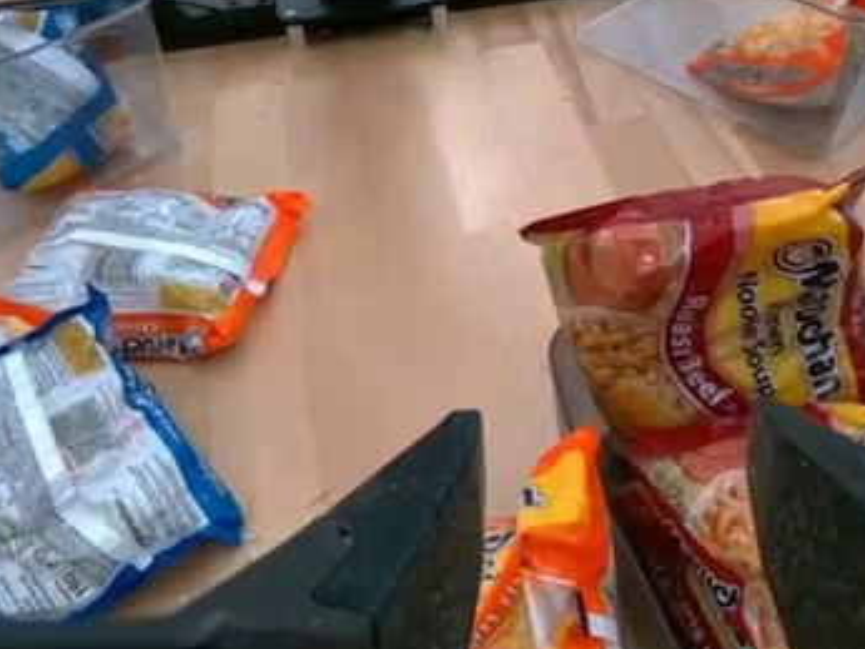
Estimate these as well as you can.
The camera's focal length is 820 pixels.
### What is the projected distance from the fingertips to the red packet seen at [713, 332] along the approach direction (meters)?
About 0.182 meters.

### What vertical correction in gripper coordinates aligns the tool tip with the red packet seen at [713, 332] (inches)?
2.2 inches down.

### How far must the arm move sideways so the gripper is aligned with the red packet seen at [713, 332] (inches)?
2.1 inches to the right.

